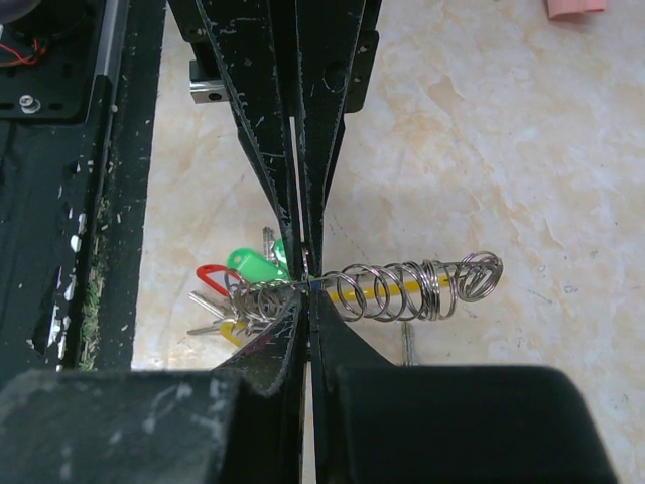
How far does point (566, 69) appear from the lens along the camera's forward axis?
0.364 metres

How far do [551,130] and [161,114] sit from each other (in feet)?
1.076

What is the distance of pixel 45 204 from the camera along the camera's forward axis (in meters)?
0.280

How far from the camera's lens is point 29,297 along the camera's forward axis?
0.846 ft

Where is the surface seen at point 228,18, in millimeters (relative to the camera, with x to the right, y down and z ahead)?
(-26, -64, 110)

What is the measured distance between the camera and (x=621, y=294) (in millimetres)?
292

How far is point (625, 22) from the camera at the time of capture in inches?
15.33

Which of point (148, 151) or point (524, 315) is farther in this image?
point (148, 151)

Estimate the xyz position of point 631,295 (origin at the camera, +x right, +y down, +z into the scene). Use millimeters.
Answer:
(232, 38, 292)

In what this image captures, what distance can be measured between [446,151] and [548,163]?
0.286ft

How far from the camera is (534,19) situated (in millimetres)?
382

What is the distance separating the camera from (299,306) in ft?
0.405

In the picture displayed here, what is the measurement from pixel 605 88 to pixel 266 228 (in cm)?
33.6

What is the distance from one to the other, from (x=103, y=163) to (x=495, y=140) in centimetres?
32.1

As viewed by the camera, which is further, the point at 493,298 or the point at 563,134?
the point at 563,134

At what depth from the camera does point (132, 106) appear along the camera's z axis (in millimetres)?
334

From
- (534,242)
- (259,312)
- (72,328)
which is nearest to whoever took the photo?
(259,312)

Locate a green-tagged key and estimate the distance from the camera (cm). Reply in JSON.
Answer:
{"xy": [253, 264], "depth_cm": 27.6}
